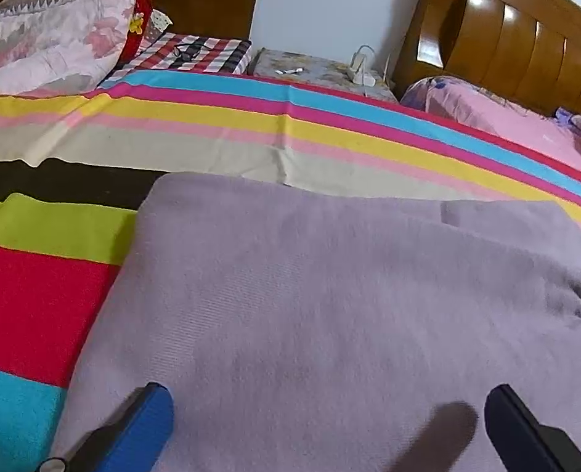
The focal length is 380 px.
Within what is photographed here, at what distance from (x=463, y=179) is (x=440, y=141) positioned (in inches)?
3.36

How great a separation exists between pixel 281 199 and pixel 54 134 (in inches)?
8.83

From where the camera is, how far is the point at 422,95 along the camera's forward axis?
1194 mm

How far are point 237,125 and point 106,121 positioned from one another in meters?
0.116

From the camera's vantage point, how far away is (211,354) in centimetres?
12.0

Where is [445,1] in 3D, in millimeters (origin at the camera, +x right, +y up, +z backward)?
(556, 926, -1178)

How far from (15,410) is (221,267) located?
0.103 m

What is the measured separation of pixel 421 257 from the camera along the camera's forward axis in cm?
16.4

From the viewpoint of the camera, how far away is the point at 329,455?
0.100 meters

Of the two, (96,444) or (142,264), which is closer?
(96,444)

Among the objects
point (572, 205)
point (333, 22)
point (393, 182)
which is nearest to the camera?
point (393, 182)

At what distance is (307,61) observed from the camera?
132.8 centimetres

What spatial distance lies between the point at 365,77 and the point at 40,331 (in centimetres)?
130.2

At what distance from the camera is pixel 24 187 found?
211mm

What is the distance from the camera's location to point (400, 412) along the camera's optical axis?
4.38 inches

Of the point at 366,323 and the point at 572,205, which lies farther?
the point at 572,205

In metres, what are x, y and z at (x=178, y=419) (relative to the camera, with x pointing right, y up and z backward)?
(-0.036, -0.055, -0.104)

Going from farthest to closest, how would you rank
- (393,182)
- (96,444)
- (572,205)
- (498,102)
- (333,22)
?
(333,22) > (498,102) > (572,205) > (393,182) > (96,444)

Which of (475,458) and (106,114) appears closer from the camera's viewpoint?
(475,458)

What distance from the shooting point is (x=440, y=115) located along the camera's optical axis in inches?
41.81

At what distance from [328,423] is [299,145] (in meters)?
0.239

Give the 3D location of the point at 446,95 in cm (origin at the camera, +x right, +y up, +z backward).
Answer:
(48.3, 46.6, -109.6)

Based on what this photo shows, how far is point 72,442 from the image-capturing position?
0.092 metres
